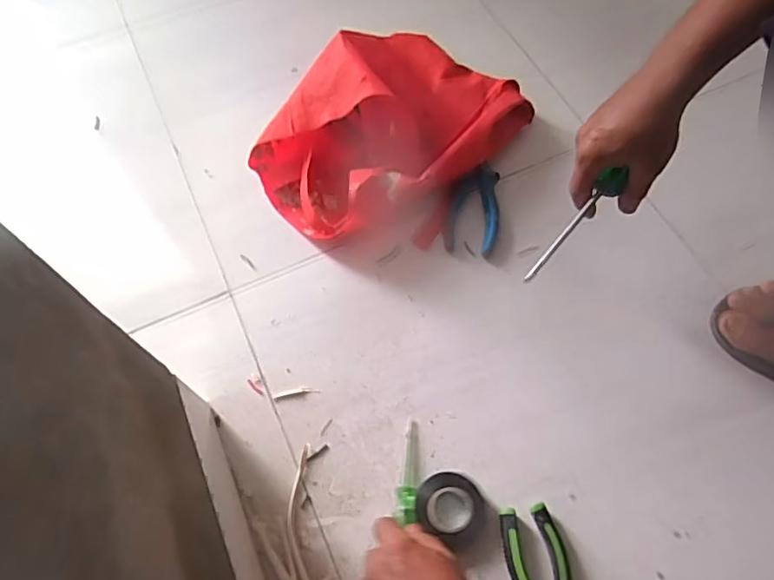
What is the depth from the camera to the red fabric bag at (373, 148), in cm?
70.1
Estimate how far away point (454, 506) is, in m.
0.537
